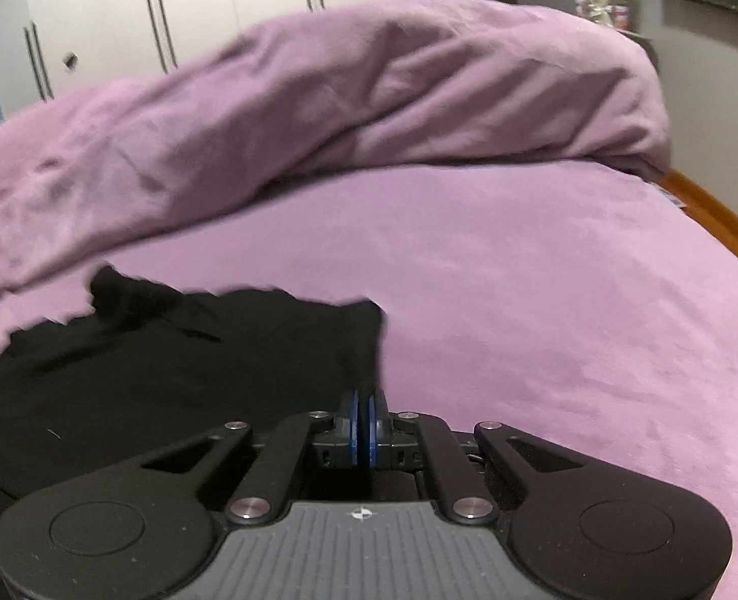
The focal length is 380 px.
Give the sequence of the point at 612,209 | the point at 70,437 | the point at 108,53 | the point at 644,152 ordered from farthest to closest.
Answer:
1. the point at 108,53
2. the point at 644,152
3. the point at 612,209
4. the point at 70,437

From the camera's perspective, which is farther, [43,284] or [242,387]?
[43,284]

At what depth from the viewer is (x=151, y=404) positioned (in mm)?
182

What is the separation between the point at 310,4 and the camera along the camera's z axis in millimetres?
1427

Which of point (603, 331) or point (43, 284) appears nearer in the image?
point (603, 331)

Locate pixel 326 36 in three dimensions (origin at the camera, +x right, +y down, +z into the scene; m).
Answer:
(-0.043, -0.276, 0.321)

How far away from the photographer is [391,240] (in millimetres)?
278

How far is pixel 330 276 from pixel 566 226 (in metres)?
0.19

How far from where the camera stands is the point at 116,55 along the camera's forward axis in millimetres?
1314

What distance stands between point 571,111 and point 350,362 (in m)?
0.36

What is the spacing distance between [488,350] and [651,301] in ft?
0.40

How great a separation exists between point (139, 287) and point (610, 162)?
1.598 feet

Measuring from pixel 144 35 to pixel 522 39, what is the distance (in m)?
1.96

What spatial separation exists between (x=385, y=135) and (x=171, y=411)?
0.32m

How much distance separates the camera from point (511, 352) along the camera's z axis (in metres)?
0.19

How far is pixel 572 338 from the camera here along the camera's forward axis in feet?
0.61

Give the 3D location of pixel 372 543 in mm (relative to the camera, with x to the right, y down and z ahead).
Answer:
(1, 36, 48)

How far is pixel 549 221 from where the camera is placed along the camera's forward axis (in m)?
0.27

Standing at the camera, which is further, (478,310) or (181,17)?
(181,17)

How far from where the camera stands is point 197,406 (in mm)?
177

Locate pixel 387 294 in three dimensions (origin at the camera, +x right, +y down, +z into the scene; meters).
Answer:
(0.012, -0.003, 0.234)

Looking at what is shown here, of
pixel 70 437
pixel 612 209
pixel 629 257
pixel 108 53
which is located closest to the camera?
pixel 70 437

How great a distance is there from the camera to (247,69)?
0.34 m
